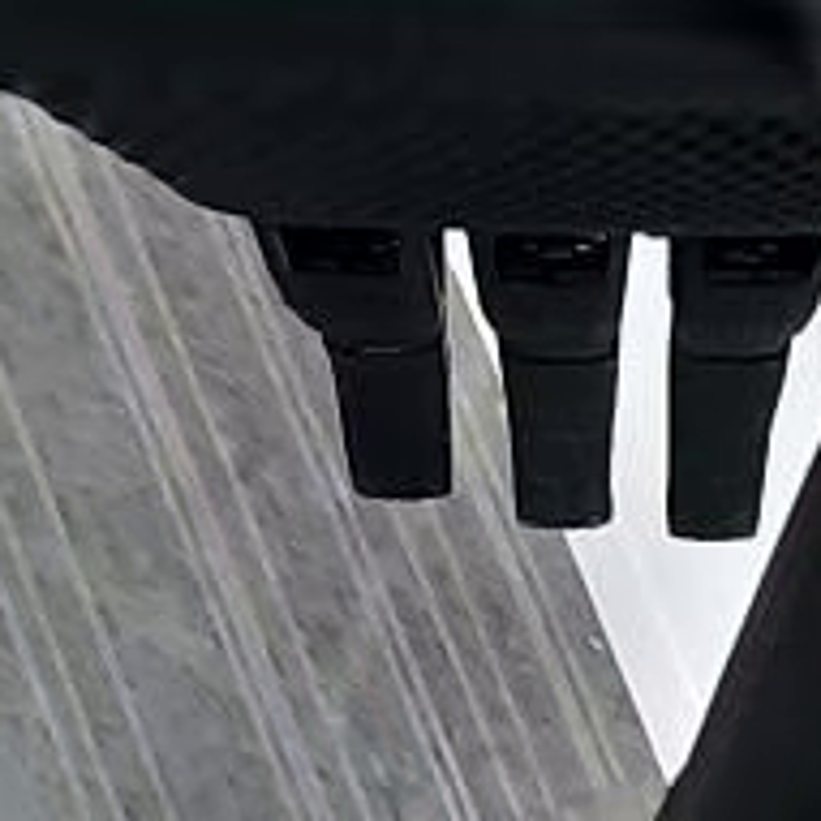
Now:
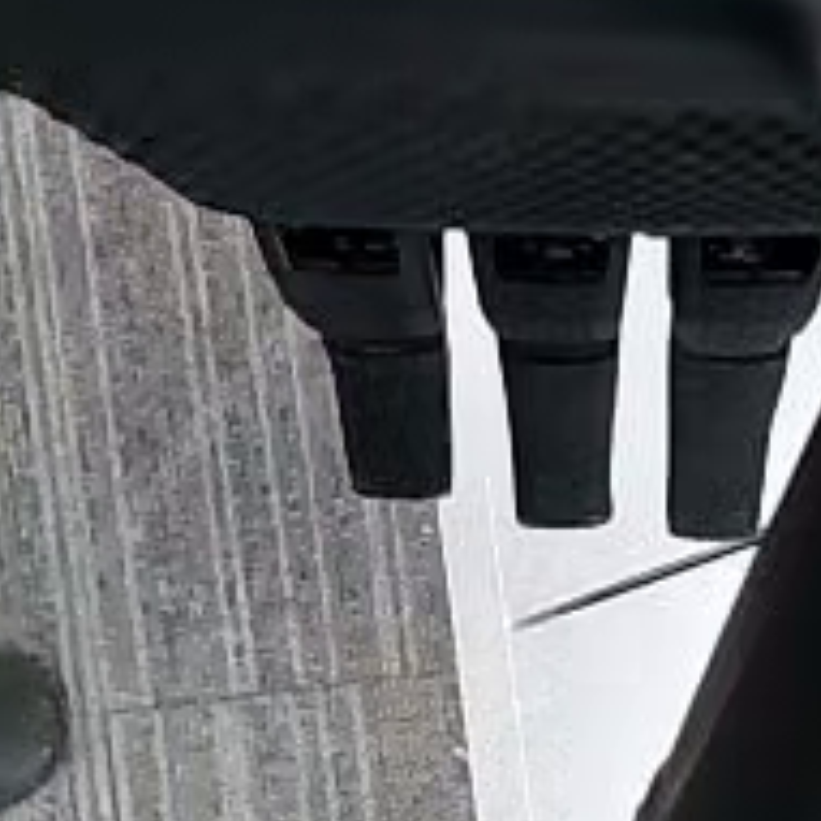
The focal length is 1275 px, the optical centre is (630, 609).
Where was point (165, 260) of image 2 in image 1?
[301, 464]
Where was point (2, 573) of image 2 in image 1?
[235, 791]
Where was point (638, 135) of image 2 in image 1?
on the gripper
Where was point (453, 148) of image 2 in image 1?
on the gripper
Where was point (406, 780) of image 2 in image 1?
out of view
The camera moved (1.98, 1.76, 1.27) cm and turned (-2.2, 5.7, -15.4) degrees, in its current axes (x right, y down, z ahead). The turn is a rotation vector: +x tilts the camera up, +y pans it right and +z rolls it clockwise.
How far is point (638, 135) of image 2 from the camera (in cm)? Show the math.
Same point in image 1: it moves with the camera, so can't triangulate
Estimated depth ≈ 7.5 cm
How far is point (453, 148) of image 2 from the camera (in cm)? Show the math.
Same point in image 1: it moves with the camera, so can't triangulate
Estimated depth ≈ 7.7 cm
